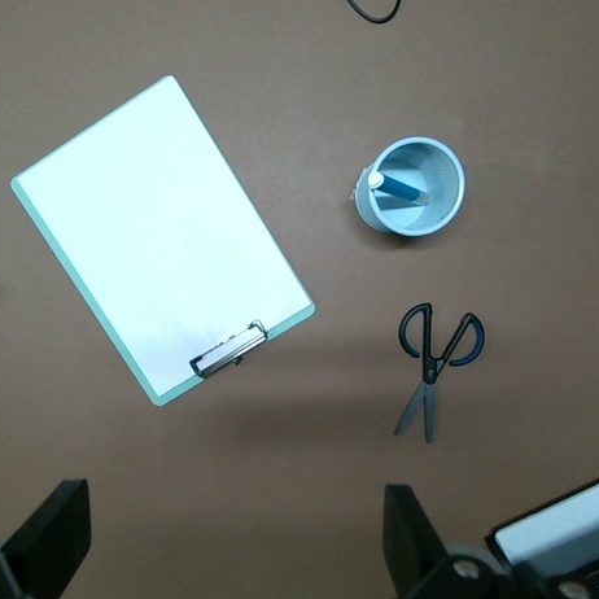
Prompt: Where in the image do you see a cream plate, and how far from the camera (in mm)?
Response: I can't tell, because I don't see any cream plate.

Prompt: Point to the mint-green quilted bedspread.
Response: I don't see a mint-green quilted bedspread.

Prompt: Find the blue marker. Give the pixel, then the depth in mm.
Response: (402, 193), 500 millimetres

